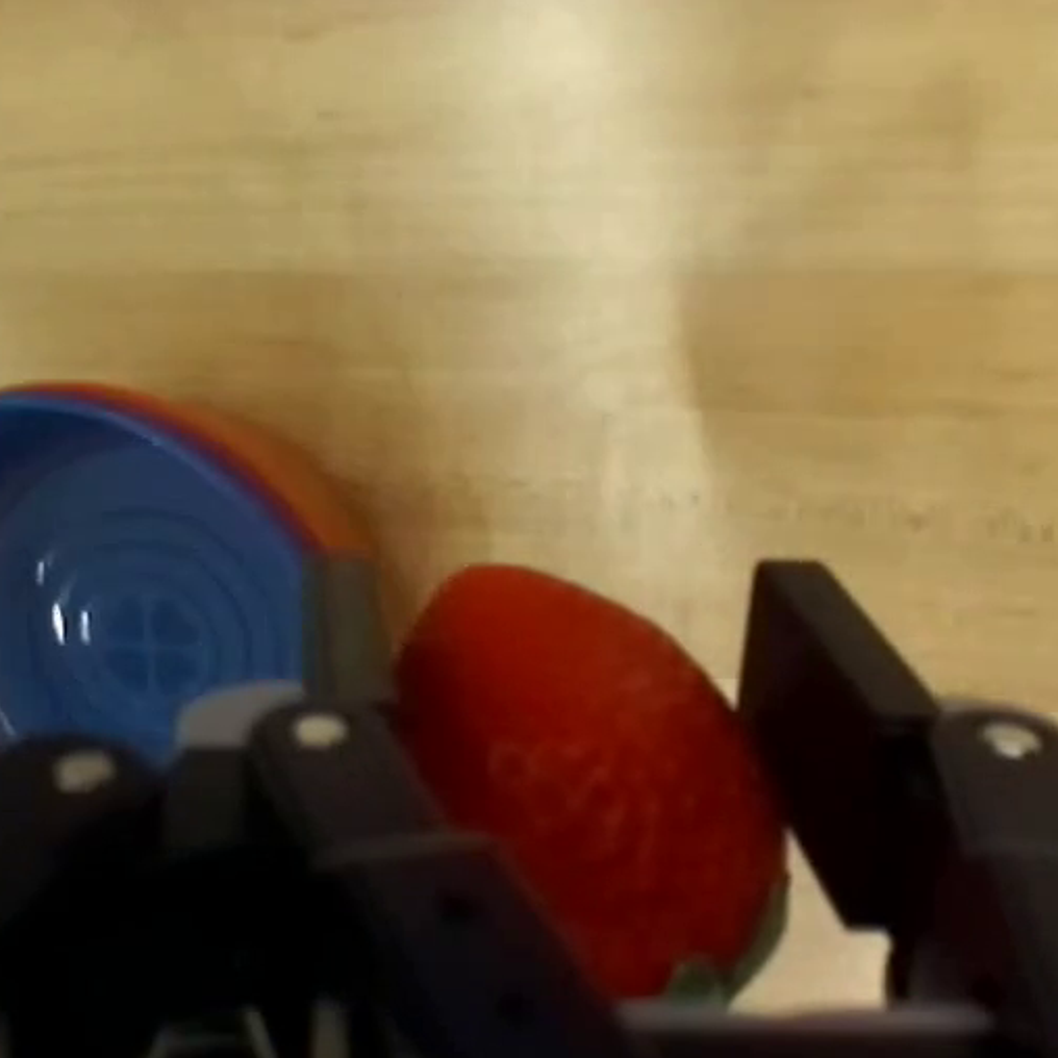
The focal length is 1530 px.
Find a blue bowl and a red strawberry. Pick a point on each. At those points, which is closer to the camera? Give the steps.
Blue bowl: at (46, 575), depth ≈ 31.7 cm
Red strawberry: at (575, 738), depth ≈ 15.0 cm
Compare the depths: 15.0 < 31.7
Answer: red strawberry
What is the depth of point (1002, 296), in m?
0.261
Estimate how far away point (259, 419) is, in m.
0.314
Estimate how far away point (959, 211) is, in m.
0.261
